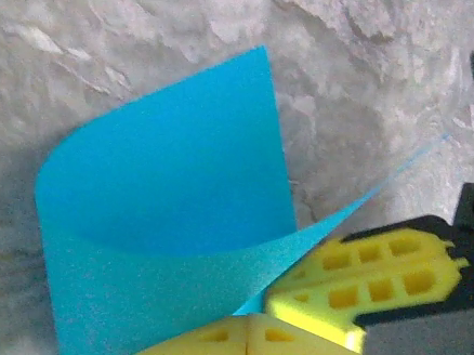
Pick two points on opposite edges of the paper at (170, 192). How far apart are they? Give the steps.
True span ≈ 5.2 cm
Opposite edges: (131, 103), (224, 315)
Apparent span = √((224 - 131)² + (315 - 103)²) = 232 px
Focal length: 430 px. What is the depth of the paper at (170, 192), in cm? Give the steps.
Distance = focal length · true span / apparent span = 430 · 5.2 / 232 = 9.6 cm
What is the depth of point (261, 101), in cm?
12.9
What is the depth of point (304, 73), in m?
0.144
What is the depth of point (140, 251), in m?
0.103
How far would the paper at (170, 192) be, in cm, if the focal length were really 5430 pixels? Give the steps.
Distance = focal length · true span / apparent span = 5430 · 5.2 / 232 = 121.7 cm
